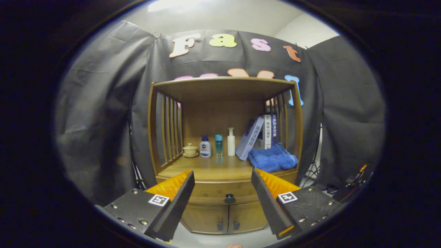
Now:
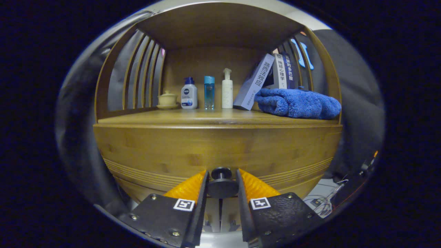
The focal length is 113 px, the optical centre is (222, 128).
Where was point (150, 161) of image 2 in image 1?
[196, 194]
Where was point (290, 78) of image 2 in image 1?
[274, 135]
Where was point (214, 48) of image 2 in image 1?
[220, 104]
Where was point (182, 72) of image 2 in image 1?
[197, 125]
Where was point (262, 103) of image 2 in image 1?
[251, 161]
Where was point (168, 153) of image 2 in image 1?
[206, 191]
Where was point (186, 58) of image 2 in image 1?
[199, 113]
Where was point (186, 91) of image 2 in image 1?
[204, 146]
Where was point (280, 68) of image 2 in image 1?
[267, 128]
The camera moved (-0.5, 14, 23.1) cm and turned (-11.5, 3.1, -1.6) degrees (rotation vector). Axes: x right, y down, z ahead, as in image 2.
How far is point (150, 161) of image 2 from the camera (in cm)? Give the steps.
Same point in image 1: (196, 194)
Lens distortion: too large to triangulate
Depth by eye ≈ 14.7 cm
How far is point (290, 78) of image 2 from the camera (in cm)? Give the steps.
Same point in image 1: (274, 135)
Lens distortion: too large to triangulate
Depth by eye ≈ 31.5 cm
